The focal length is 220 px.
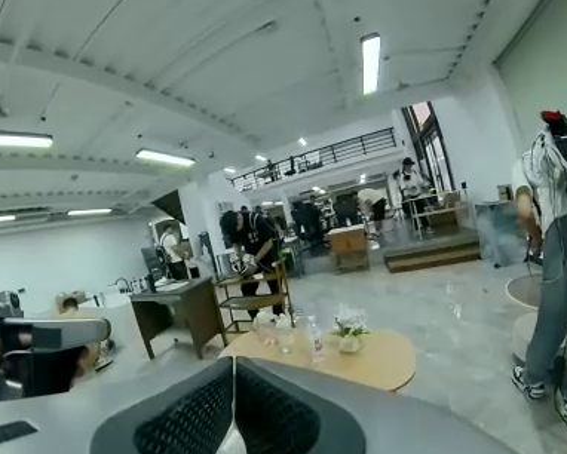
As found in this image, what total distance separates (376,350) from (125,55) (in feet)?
9.001

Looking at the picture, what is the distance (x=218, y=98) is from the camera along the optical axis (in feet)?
8.593

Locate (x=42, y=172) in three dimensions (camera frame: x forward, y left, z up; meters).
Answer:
(2.272, 3.716, 0.998)

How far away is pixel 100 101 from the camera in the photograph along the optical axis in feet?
5.693

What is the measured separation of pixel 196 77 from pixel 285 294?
2.432 m

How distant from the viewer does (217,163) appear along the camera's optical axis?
447.6 centimetres

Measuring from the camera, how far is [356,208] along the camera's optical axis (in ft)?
14.833

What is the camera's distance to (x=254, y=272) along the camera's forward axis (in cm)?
206.1

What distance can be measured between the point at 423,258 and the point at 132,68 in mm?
4319

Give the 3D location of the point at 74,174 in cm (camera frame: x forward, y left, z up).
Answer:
(282.3, 352.1, 102.8)

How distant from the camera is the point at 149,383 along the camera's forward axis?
142.7 cm

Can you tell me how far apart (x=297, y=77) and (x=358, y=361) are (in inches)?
120.00

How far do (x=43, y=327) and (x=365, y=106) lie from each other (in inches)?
175.38

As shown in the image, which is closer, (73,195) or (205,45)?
(205,45)

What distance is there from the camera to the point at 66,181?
2.877 meters

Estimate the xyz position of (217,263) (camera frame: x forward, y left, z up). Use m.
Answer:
(4.607, 1.408, -0.777)

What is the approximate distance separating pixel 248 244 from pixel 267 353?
3.919 ft

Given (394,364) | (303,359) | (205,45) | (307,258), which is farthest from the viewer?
(307,258)

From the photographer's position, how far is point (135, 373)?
1580mm

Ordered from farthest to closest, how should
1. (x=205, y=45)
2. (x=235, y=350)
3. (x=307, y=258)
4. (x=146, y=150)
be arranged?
1. (x=307, y=258)
2. (x=146, y=150)
3. (x=205, y=45)
4. (x=235, y=350)

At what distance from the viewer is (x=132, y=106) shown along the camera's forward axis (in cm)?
206.2

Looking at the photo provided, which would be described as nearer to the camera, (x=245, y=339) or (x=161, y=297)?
(x=245, y=339)

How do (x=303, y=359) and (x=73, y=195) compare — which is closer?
(x=303, y=359)
